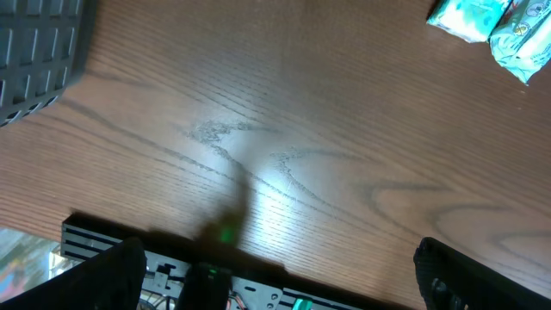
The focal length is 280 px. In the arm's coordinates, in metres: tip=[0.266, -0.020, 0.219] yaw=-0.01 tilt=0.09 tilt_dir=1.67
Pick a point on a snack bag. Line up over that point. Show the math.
Snack bag: pixel (467, 17)
Where the gripper would land: (279, 110)
Gap right in the picture ≈ 0.164 m
Gap up in the picture ≈ 0.094 m
Picture right, in the arm's axes = (cos(yaw), sin(yaw)) = (cos(-0.01), sin(-0.01)) = (1.000, -0.010)
Picture up, in the arm's axes = (-sin(yaw), cos(yaw)) = (0.010, 1.000)
Move = gap right × picture right + gap up × picture up = 0.164 × (1.000, -0.010) + 0.094 × (0.010, 1.000) = (0.165, 0.092) m
Target = tip + move = (0.266, -0.020) + (0.165, 0.092) = (0.431, 0.072) m
Distance to move = √(0.165² + 0.092²) = 0.189 m
Lined up to begin with (within 0.02 m)? 0.189 ≥ 0.02, so no
